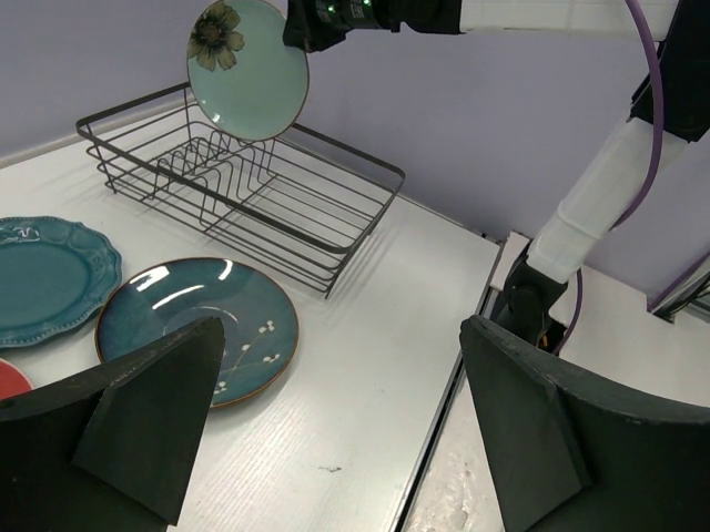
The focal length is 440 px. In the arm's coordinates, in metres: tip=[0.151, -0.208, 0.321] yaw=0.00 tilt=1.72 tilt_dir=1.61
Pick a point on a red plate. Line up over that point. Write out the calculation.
Red plate: at (13, 382)
Where the gripper would land: below the image
Offset right in the image ≈ -0.243 m
Offset up in the image ≈ 0.123 m
Image right, in the arm's axes = (cos(yaw), sin(yaw)) = (cos(0.00), sin(0.00)) = (1.000, 0.000)
Image up, in the arm's axes = (-sin(yaw), cos(yaw)) = (0.000, 1.000)
Move = offset right · image right + offset up · image up = -0.243 · (1.000, 0.000) + 0.123 · (0.000, 1.000) = (-0.243, 0.123) m
Goal = tip + move = (0.151, -0.208) + (-0.243, 0.123) = (-0.092, -0.085) m
Length of the move = √((-0.243)² + 0.123²) = 0.272 m
Lined up before the move (within 0.02 m)? 0.272 ≥ 0.02, so no
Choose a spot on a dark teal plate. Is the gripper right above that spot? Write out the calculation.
Dark teal plate: at (175, 293)
Where the gripper would land: below the image
Offset right in the image ≈ -0.145 m
Offset up in the image ≈ 0.270 m
Image right, in the arm's axes = (cos(yaw), sin(yaw)) = (cos(0.00), sin(0.00)) = (1.000, 0.000)
Image up, in the arm's axes = (-sin(yaw), cos(yaw)) = (0.000, 1.000)
Move = offset right · image right + offset up · image up = -0.145 · (1.000, 0.000) + 0.270 · (0.000, 1.000) = (-0.145, 0.270) m
Goal = tip + move = (0.151, -0.208) + (-0.145, 0.270) = (0.006, 0.062) m
Length of the move = √((-0.145)² + 0.270²) = 0.306 m
Lined up (within 0.02 m)? 0.306 ≥ 0.02, so no
